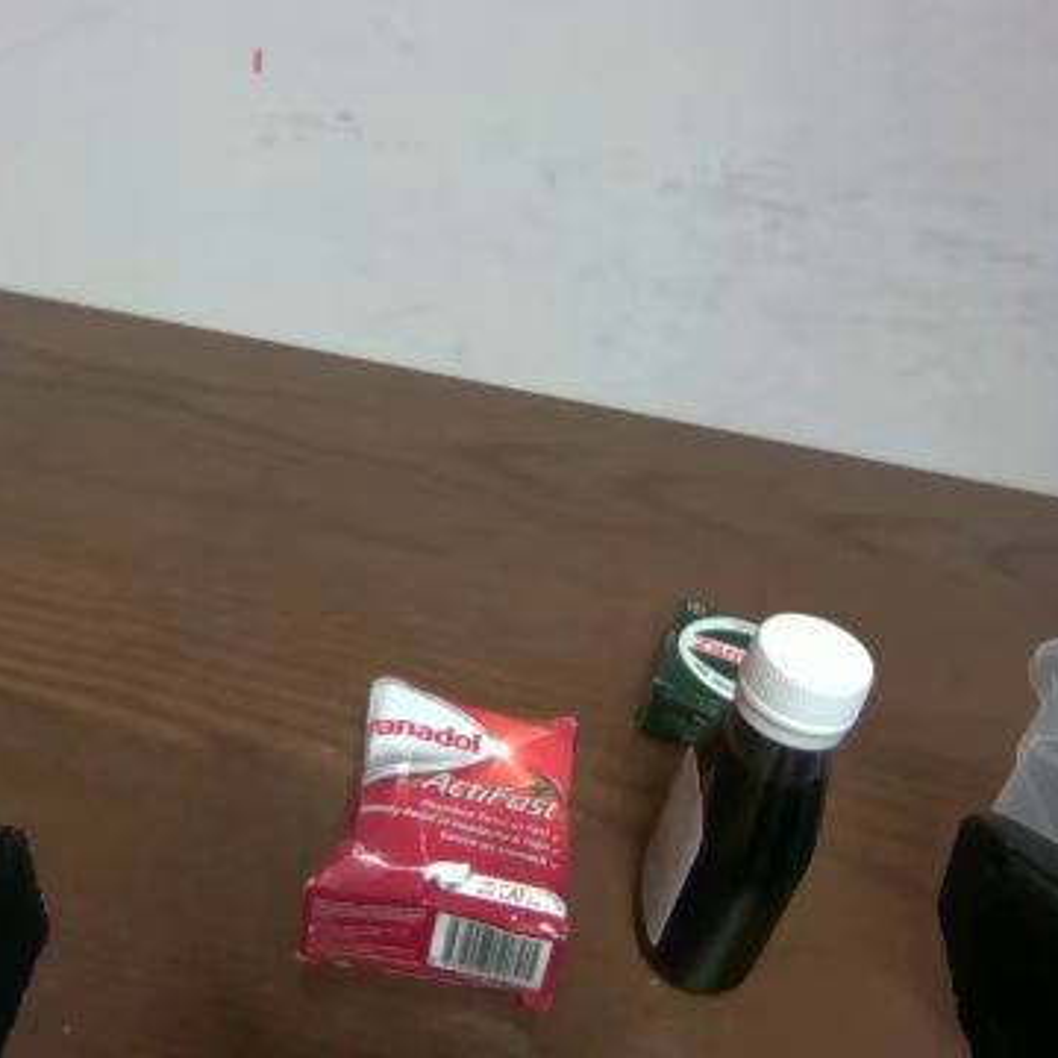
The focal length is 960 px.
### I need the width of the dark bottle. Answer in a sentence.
The width of the dark bottle is 0.040 metres.

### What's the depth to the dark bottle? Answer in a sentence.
The dark bottle has a depth from the camera of 0.240 metres.

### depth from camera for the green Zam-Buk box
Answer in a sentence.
From the lens, the green Zam-Buk box is about 0.372 metres away.

